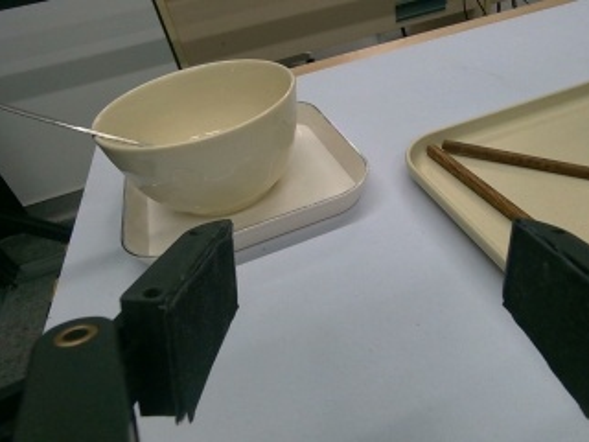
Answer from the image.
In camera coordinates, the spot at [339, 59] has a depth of 51.2cm.
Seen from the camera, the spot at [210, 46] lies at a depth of 135.8cm.
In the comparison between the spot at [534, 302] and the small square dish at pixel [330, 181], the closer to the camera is the spot at [534, 302].
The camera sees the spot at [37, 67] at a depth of 123.3cm.
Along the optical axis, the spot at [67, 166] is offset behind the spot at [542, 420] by 129.8cm.
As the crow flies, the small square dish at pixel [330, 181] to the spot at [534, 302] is 18.6cm.
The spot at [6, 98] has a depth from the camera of 125.9cm.
